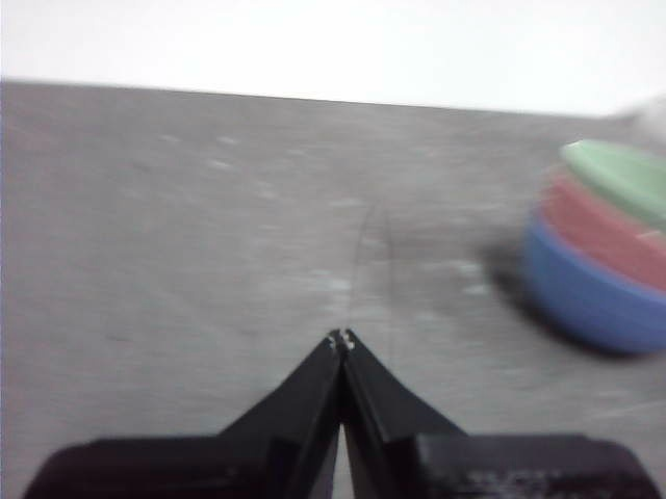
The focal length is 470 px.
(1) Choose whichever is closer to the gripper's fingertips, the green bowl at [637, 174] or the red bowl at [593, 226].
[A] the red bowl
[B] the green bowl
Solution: A
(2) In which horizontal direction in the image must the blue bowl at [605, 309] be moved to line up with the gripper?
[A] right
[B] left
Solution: B
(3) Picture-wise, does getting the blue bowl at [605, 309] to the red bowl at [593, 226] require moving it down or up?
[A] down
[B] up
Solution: B
